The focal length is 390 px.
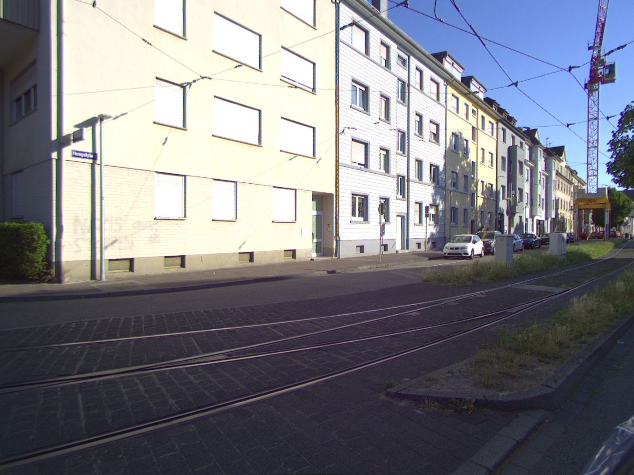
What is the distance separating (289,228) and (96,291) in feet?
30.0

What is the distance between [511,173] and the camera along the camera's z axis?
46.0 m

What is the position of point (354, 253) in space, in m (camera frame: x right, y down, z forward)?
(2.06, 0.84, 21.51)

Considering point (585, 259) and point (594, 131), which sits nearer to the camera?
point (585, 259)

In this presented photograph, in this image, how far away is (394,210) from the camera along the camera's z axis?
24.8 m

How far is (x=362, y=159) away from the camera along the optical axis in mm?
22263

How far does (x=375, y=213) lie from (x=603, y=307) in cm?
1631

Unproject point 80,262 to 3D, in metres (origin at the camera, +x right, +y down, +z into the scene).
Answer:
(-6.69, 0.68, 11.06)

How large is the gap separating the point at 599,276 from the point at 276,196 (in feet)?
41.2

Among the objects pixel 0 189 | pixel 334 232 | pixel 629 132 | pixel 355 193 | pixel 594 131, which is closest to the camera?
pixel 0 189

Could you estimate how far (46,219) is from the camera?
10.8 m

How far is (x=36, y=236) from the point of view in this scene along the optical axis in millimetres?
10452

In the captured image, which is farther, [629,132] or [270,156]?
[629,132]

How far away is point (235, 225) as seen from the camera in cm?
1526

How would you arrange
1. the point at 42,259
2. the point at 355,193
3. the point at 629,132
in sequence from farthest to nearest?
the point at 629,132 → the point at 355,193 → the point at 42,259

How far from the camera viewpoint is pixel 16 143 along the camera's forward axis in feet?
41.4

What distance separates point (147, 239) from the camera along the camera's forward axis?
1255cm

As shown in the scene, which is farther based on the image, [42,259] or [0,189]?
[0,189]

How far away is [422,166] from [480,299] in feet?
67.7

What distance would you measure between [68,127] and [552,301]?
12.9 metres

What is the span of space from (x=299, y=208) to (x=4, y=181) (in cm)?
1108

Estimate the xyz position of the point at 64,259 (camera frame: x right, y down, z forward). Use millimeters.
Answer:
(-6910, 593, 10723)

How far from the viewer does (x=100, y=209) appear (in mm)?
11248
